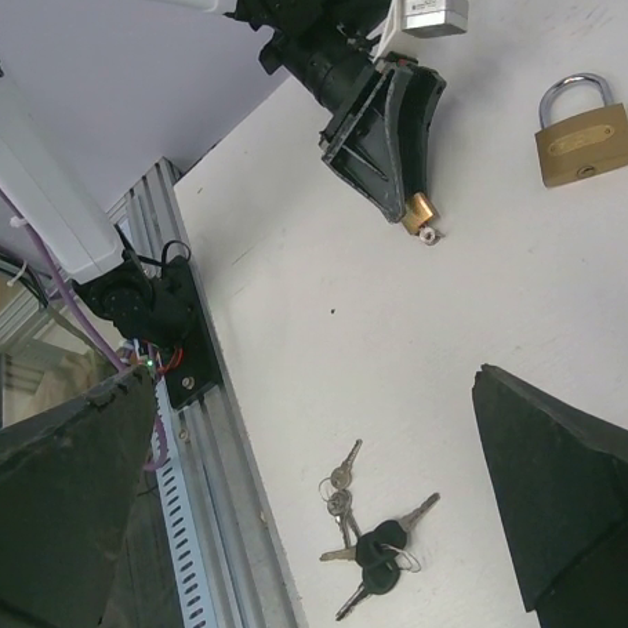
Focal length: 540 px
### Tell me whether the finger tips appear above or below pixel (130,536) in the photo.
above

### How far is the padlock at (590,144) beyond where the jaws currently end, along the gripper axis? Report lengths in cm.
28

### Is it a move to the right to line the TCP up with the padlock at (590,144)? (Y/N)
Y

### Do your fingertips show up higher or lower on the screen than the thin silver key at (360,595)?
higher

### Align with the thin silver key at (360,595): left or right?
right

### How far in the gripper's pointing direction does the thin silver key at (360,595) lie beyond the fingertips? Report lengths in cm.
1

